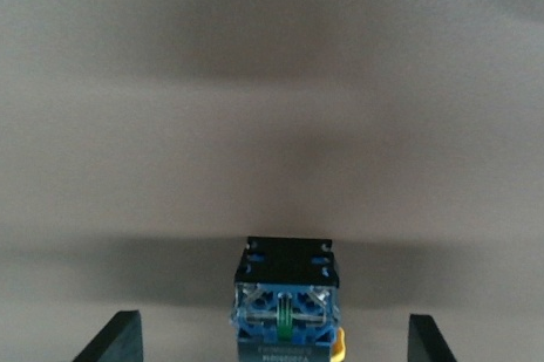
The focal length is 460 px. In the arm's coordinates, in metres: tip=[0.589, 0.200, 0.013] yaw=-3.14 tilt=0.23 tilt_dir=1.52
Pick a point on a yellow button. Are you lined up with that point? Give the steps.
Yellow button: at (285, 339)
Going straight down, the gripper lands at: (279, 323)
Error right in the picture ≈ 0.003 m
Error up in the picture ≈ 0.002 m
Picture right, in the arm's axes = (cos(yaw), sin(yaw)) = (cos(-3.14), sin(-3.14)) = (-1.000, -0.002)
Picture up, in the arm's axes = (-sin(yaw), cos(yaw)) = (0.002, -1.000)
Move = error right · picture right + error up · picture up = 0.003 · (-1.000, -0.002) + 0.002 · (0.002, -1.000) = (-0.003, -0.002) m
New position = tip + move = (0.589, 0.200) + (-0.003, -0.002) = (0.586, 0.198) m
Distance to move = √((-0.003)² + (-0.002)²) = 0.004 m
Lined up (within 0.02 m)? 0.004 < 0.02, so yes
